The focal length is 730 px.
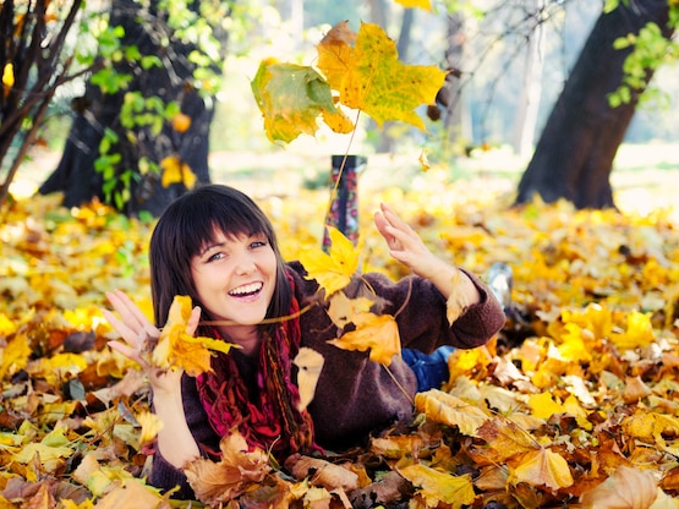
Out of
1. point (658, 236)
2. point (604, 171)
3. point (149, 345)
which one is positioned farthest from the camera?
point (604, 171)

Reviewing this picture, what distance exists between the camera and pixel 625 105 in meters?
5.64

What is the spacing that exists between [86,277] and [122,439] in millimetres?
1785

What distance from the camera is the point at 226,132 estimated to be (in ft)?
65.3

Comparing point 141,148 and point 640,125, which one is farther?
point 640,125

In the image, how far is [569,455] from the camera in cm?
148

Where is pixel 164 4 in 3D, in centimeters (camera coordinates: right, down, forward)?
(-78, -111, 328)

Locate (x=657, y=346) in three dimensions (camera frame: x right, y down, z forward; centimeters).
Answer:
(100, 29, 230)

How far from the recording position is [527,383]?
2131 millimetres

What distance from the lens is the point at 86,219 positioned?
4.98 m

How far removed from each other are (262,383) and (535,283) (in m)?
1.93

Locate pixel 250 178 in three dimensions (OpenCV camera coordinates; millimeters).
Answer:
(-1534, -1314, 12629)

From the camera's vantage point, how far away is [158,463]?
157 centimetres

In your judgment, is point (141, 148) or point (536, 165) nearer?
point (141, 148)

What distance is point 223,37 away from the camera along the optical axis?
447cm

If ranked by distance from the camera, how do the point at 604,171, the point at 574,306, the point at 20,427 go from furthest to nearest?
1. the point at 604,171
2. the point at 574,306
3. the point at 20,427

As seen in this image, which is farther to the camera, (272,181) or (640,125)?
(640,125)

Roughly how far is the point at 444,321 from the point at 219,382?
1.78 ft

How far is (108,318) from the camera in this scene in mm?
1438

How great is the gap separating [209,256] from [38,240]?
9.78 feet

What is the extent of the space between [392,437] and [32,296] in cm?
199

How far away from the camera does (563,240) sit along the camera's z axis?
160 inches

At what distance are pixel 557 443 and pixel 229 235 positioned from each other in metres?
0.84
